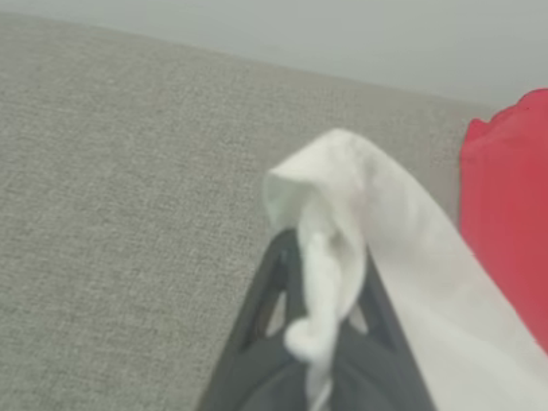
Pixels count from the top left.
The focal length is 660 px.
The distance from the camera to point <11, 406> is 0.19 m.
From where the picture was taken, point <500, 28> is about 0.52 m away.
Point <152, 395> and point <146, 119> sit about 0.15 m from each other.
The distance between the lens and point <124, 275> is 0.23 m.
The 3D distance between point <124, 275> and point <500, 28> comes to 0.41 m.
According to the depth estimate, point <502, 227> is 0.27 m from the camera.
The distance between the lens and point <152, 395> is 0.19 m.
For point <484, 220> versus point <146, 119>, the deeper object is point <146, 119>.
